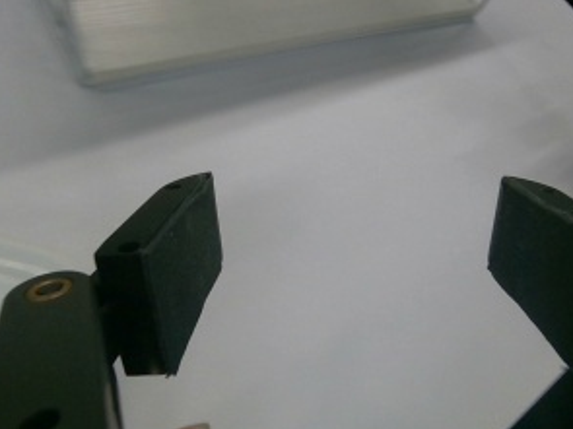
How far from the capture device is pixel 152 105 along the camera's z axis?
11.28 inches

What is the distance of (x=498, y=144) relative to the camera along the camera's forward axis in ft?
1.179

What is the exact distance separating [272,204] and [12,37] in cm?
19.8

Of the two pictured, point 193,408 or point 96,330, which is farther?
point 193,408

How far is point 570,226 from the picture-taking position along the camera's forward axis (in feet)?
0.249

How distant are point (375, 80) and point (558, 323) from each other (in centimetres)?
30.9

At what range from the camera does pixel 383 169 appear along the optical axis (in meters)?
0.310

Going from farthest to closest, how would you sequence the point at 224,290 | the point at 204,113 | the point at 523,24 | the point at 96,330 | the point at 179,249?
the point at 523,24, the point at 204,113, the point at 224,290, the point at 179,249, the point at 96,330

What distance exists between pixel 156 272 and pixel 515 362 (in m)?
0.268

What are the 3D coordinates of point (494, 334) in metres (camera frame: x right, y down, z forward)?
(0.138, 0.080, 0.267)

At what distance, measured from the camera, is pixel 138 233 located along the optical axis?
0.261 feet

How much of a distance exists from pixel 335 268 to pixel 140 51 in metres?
0.193

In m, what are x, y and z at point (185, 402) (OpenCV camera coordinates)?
(-0.048, 0.091, 0.208)

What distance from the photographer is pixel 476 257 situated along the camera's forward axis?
0.965 feet

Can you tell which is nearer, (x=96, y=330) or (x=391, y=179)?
(x=96, y=330)

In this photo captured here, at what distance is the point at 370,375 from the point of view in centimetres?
23.5

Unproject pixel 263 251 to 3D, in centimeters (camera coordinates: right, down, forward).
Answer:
(-1.3, 2.2, 25.5)

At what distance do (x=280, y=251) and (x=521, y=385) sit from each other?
0.177 meters

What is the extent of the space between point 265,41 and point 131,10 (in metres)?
0.095

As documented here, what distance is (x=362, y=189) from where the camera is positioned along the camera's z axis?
29.7 centimetres

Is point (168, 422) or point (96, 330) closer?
point (96, 330)

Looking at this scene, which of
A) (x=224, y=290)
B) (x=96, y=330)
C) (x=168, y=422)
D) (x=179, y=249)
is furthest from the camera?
(x=224, y=290)

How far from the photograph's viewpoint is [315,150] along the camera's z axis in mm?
303
